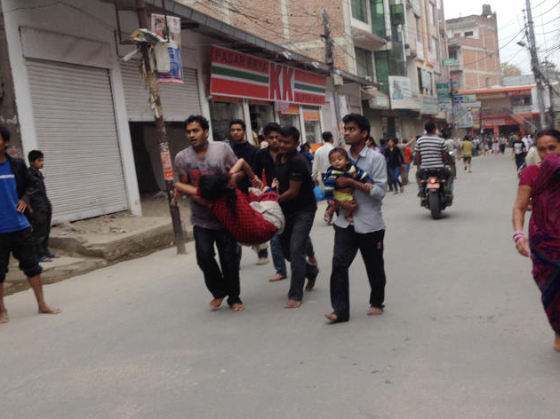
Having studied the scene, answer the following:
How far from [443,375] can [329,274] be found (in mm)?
3802

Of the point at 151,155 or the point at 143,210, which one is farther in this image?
the point at 151,155

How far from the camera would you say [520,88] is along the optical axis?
67677 mm

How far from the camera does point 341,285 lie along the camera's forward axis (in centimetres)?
554

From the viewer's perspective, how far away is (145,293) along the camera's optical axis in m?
7.60

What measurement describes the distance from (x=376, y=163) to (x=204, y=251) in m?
1.79

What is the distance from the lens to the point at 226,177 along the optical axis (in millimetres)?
5981

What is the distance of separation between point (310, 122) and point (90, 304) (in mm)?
22466

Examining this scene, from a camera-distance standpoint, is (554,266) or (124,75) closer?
(554,266)

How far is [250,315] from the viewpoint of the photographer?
6.04 meters

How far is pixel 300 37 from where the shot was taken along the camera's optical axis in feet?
112

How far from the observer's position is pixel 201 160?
6.23m

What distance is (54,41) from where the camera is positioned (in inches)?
494

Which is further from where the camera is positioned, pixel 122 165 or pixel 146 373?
pixel 122 165

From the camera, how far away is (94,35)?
13712 mm

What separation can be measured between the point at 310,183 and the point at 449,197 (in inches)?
259

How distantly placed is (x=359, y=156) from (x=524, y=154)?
1839 centimetres

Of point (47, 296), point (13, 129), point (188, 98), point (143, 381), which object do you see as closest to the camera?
point (143, 381)

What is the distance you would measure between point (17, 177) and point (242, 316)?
251cm

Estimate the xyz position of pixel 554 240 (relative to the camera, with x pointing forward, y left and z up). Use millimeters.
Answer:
(4049, -1709, -192)

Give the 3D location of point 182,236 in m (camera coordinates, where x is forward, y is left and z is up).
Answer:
(11.06, 1.60, -0.45)

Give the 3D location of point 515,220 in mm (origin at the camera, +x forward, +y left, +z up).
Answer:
(4214, -1521, -72)

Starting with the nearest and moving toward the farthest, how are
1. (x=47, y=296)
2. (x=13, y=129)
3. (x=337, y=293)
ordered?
(x=337, y=293) → (x=47, y=296) → (x=13, y=129)
